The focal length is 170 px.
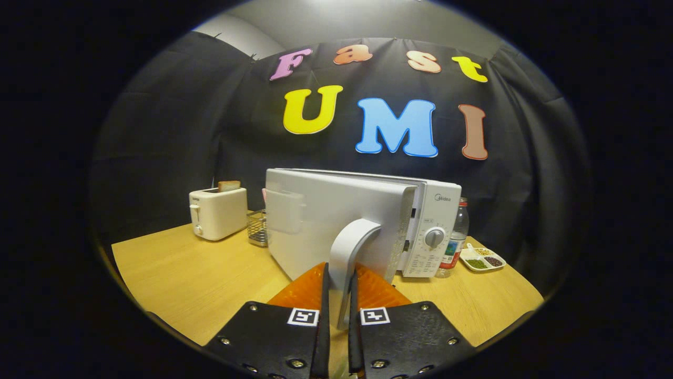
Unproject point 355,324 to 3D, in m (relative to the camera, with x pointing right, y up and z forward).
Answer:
(0.007, -0.072, 0.062)

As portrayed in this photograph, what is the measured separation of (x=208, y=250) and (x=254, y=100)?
0.928 m

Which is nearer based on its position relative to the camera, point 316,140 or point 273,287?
point 273,287

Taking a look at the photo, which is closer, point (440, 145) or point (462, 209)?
point (462, 209)

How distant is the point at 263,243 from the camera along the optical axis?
0.434 metres

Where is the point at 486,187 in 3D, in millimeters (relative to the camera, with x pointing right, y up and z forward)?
(621, 46, 542)

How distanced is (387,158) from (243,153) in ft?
2.366

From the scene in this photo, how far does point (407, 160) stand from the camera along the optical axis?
0.618 metres

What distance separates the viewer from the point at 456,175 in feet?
1.890

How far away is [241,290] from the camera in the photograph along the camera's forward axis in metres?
0.239

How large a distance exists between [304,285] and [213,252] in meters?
0.415

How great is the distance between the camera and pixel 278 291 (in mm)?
263

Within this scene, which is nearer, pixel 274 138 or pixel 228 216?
pixel 228 216

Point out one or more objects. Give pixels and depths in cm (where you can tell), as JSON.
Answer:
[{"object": "toaster", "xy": [218, 213], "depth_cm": 41.0}, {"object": "glossy white tray", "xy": [482, 259]}]

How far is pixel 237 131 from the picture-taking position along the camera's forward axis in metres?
0.777

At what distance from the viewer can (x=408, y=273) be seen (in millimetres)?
312

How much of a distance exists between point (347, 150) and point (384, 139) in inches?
6.21

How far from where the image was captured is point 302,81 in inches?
27.72
